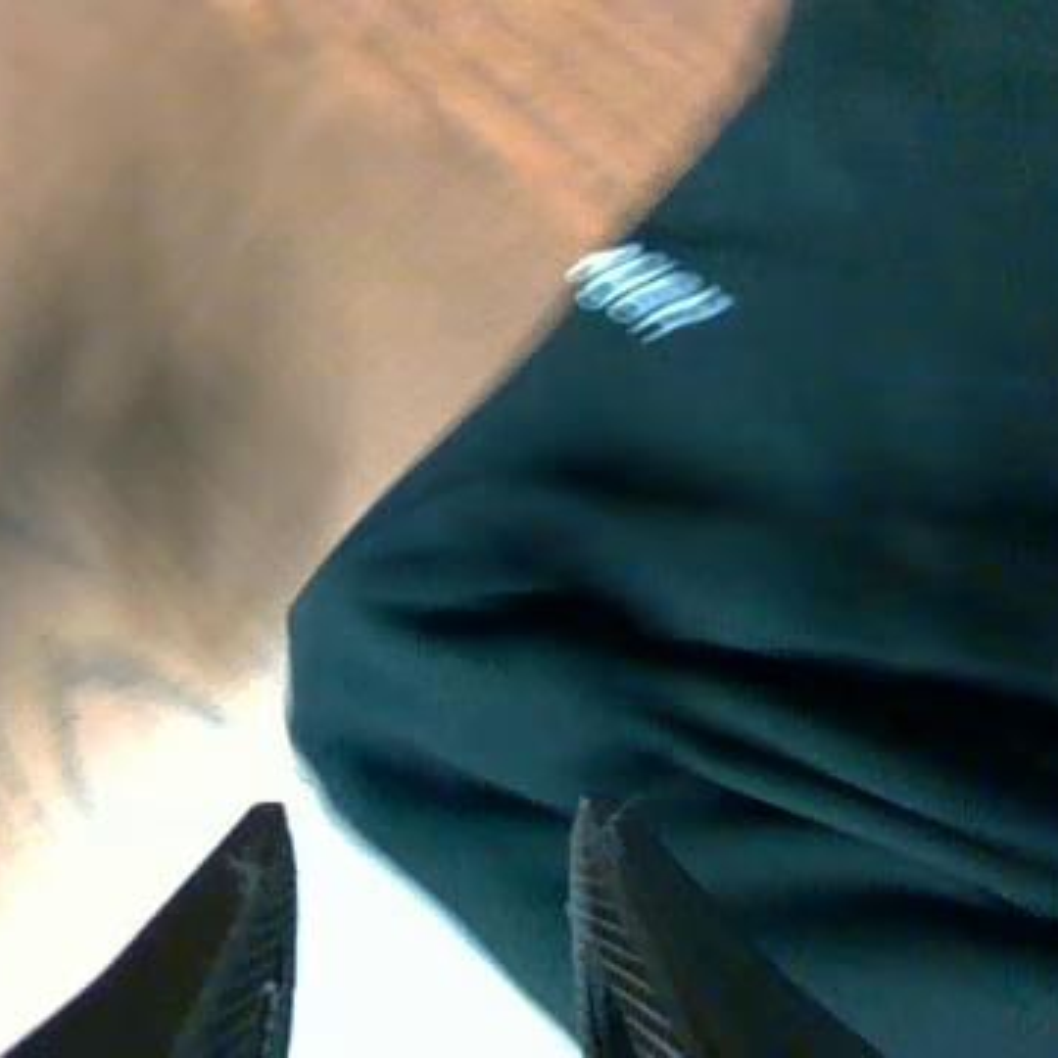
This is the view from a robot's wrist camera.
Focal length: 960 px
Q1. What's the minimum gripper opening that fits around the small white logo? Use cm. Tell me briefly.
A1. The width of the small white logo is 2.2 centimeters.

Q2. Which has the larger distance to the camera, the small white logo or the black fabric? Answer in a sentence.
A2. Ranking the small white logo and the black fabric by depth, the farther comes out as the small white logo.

